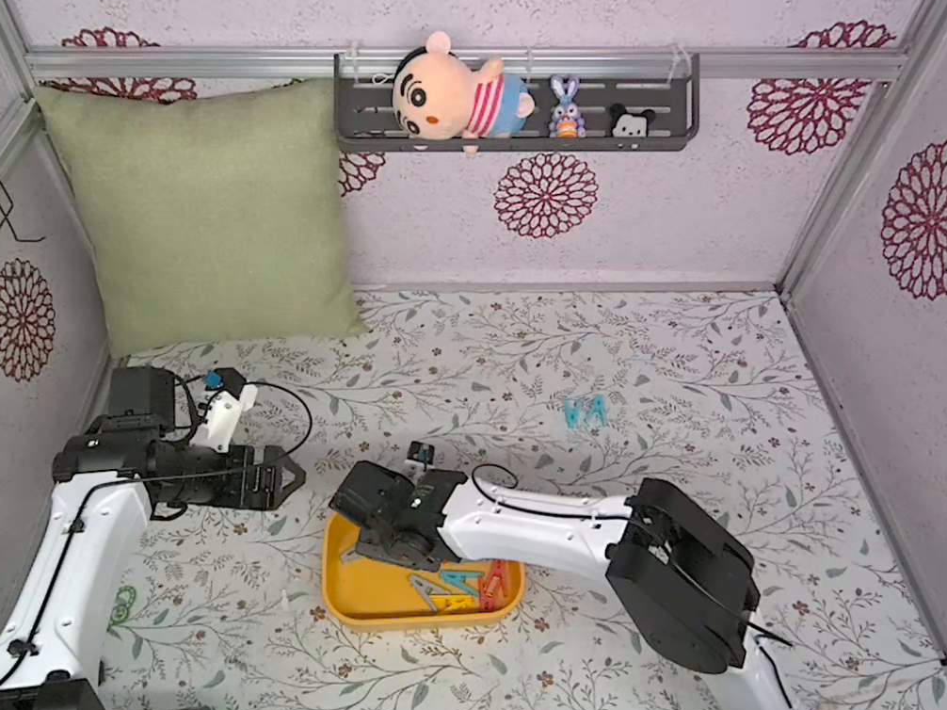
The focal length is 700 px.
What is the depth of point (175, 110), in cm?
94.9
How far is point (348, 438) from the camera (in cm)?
104.8
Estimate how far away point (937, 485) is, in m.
0.937
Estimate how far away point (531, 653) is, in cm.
85.0
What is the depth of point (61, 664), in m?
0.424
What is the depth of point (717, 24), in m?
0.939
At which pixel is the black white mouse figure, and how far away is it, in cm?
(625, 123), 93.7 cm
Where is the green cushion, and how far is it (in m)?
(217, 218), 0.985 m
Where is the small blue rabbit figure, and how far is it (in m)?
(568, 120), 0.920 m
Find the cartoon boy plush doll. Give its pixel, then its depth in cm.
(439, 94), 85.8 cm
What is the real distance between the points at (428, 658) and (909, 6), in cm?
104.1
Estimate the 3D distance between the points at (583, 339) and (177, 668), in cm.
76.9
